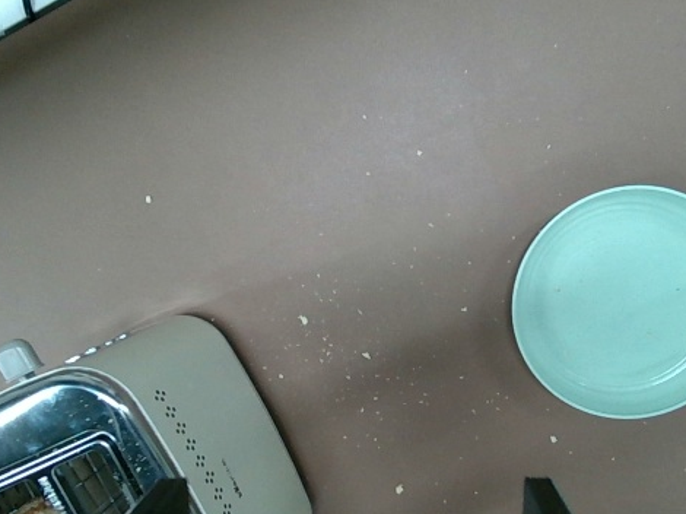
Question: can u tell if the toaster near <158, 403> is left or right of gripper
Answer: left

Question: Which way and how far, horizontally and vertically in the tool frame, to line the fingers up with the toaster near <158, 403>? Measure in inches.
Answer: left: 5.7 / down: 1.6

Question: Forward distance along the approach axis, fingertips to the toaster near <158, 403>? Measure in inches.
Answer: 8.0

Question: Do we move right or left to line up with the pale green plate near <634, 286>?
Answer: right

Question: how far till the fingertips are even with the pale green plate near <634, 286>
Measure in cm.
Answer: 32.3

